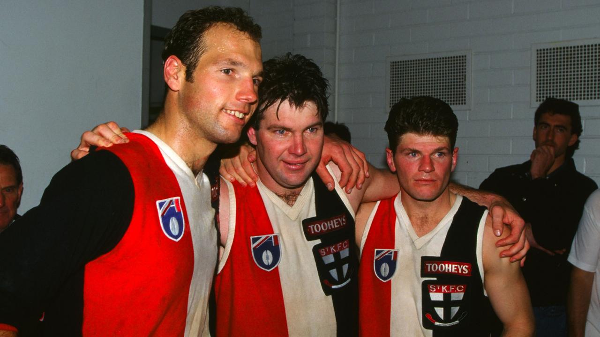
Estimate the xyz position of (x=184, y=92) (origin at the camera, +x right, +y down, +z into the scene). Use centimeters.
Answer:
(-38, -25, 158)

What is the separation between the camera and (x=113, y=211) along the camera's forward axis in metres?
1.23

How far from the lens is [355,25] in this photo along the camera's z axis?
17.7 ft

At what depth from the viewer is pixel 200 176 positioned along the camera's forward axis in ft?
5.61

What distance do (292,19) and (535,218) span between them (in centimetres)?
355

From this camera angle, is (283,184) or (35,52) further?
(35,52)

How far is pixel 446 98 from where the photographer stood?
4871mm

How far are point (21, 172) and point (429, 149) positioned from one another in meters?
2.13

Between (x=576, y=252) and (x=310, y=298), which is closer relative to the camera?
(x=310, y=298)

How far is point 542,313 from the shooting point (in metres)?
3.24

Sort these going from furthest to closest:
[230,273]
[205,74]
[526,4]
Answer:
1. [526,4]
2. [230,273]
3. [205,74]

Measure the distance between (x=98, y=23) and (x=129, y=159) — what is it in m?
1.86

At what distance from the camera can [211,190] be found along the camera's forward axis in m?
1.77

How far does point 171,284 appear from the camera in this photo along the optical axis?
1.41m

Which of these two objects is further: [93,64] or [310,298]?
[93,64]

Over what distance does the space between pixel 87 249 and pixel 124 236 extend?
0.13 metres

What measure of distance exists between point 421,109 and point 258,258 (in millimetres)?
1054

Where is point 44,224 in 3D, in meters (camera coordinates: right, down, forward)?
(-0.58, 0.13, 1.09)

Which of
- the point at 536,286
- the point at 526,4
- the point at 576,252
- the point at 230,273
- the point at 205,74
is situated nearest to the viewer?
the point at 205,74

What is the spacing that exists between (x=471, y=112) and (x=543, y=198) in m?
1.59

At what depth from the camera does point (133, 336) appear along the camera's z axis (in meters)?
1.33

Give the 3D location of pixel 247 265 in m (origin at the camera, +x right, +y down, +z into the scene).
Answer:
(-0.22, 0.41, 2.03)

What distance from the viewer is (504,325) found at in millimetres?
2139
